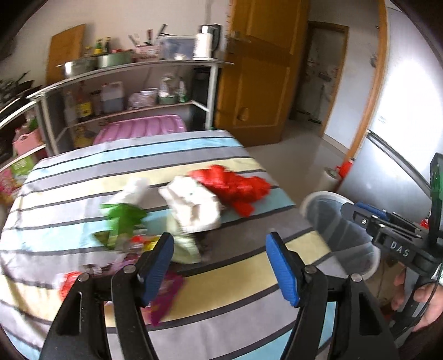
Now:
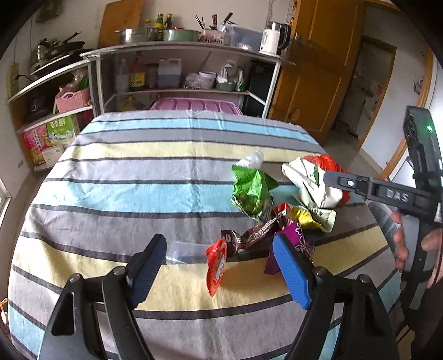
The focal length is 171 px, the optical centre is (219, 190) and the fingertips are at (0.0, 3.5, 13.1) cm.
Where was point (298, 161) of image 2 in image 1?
[178, 180]
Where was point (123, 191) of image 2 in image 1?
[44, 234]
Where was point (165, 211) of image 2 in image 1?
[63, 249]
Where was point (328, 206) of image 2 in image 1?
[201, 230]
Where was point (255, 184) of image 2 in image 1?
[114, 219]
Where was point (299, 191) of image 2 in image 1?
[166, 216]
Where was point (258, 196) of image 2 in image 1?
[116, 230]
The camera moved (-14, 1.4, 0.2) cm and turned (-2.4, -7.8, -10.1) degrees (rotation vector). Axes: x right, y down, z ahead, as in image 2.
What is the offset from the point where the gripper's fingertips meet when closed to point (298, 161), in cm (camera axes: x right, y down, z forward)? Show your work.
In image 1: (178, 180)
Lens distortion: too large to triangulate
Depth by eye ≈ 23.3 cm
Right of the camera ≈ 11.9 cm
Down from the camera ≈ -4.3 cm
Offset = (right, down, depth) - fingertips = (11.9, -4.3, 23.3) - (0.0, 3.5, 13.1) = (11.9, -7.8, 10.2) cm
Between the fingers? no
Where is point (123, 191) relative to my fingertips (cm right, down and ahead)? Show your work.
In image 1: (44, 234)
Lens distortion: too large to triangulate
Depth by eye ≈ 18.5 cm
Right of the camera ≈ -11.6 cm
Down from the camera ≈ 0.2 cm
Offset = (right, down, depth) - fingertips = (-11.6, 0.2, 18.5) - (0.0, 3.5, 13.1) = (-11.6, -3.3, 5.4) cm
Between the fingers? no
